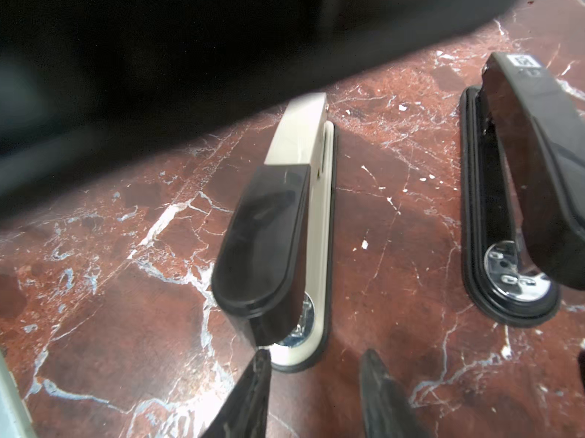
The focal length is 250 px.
1. what correction lines the end effector up with the stapler at (x=583, y=224)? horizontal and vertical
[A] left 9 cm; up 5 cm
[B] right 9 cm; up 5 cm
[C] left 9 cm; down 5 cm
[D] right 9 cm; down 5 cm
[B] right 9 cm; up 5 cm
2. if the hand moves 2 cm straight ahead, does it still fall short of the stapler at (x=583, y=224)
[A] No
[B] Yes
[A] No
